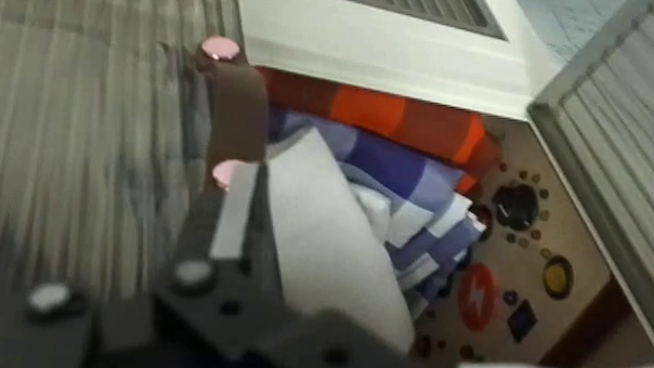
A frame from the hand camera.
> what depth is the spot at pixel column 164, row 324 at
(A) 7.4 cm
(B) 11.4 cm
B
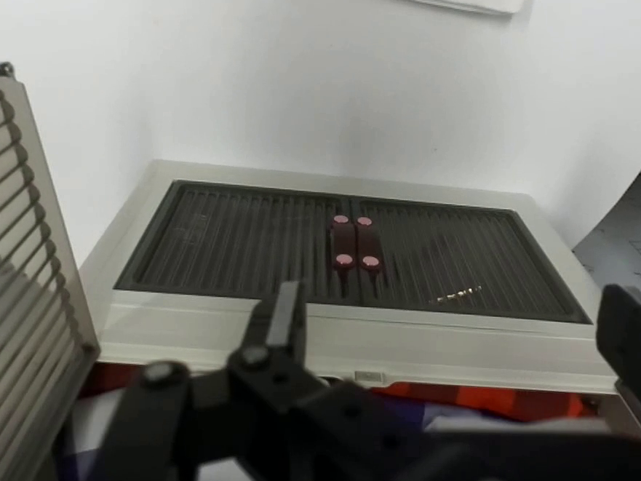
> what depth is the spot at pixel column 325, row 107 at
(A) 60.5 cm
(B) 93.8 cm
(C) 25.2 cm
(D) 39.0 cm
A
